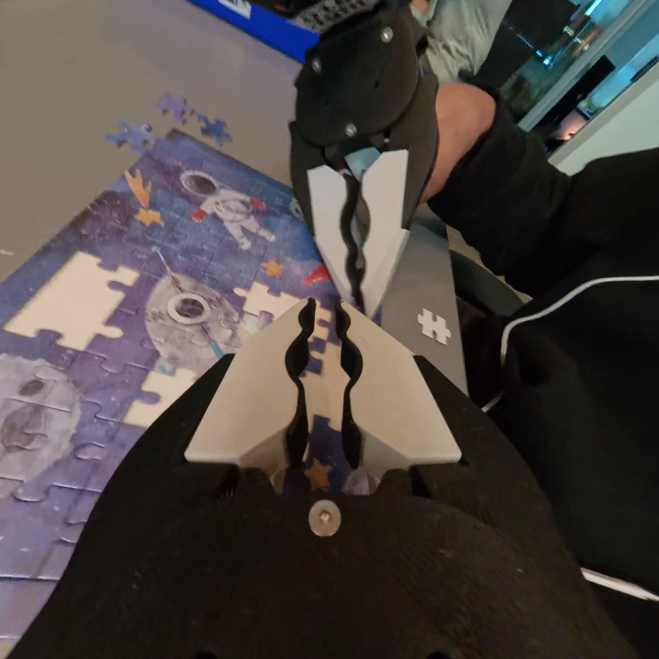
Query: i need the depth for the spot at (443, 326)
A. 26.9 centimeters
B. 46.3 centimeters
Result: A
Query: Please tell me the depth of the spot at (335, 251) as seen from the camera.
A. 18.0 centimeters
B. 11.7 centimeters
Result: A
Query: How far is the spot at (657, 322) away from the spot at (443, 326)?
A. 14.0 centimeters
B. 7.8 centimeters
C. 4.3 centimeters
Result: A
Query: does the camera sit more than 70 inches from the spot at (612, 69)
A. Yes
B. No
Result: A
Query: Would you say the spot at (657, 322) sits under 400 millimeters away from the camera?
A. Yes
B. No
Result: A
